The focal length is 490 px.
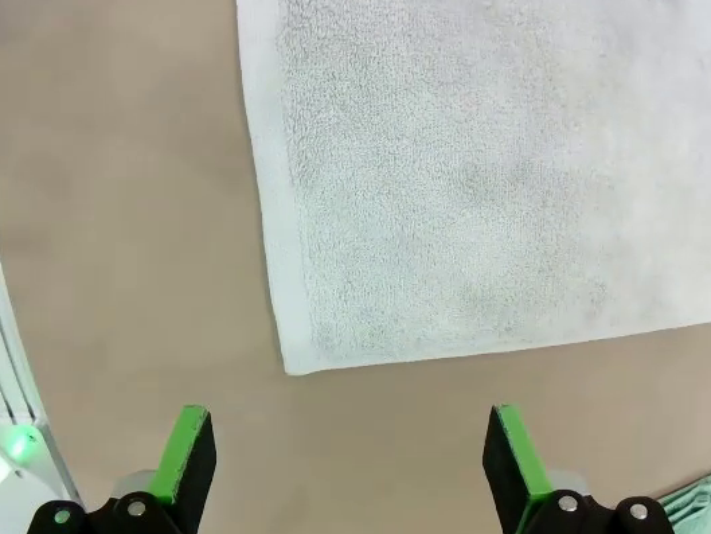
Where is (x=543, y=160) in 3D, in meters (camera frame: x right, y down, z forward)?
(0.090, -0.051, 0.217)

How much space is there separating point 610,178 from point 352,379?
0.553 ft

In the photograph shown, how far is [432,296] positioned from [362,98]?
9.8cm

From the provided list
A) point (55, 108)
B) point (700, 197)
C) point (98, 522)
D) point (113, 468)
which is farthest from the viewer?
point (113, 468)

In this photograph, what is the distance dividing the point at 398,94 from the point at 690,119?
0.164 meters

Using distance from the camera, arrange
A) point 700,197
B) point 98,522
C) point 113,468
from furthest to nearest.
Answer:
point 113,468
point 700,197
point 98,522

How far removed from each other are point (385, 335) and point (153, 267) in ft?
0.388

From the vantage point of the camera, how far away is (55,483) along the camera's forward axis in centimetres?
40.7

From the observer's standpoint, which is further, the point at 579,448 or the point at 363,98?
the point at 579,448

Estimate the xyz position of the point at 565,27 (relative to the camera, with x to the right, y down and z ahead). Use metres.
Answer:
(0.100, -0.114, 0.197)

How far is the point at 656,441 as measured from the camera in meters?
0.279

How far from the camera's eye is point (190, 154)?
0.206 m

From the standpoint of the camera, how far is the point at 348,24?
0.636ft

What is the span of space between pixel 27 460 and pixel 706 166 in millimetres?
627

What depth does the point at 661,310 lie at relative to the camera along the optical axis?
24.7 cm

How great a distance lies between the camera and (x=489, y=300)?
23.7 centimetres

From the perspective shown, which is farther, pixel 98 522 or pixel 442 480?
pixel 442 480

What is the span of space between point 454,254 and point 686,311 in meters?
0.159

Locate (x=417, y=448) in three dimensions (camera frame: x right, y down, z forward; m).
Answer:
(0.036, 0.102, 0.262)

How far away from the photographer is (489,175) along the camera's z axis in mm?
218

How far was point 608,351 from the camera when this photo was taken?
25.2 centimetres

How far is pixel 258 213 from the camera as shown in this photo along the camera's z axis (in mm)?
217

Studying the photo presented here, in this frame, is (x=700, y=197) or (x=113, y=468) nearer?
(x=700, y=197)
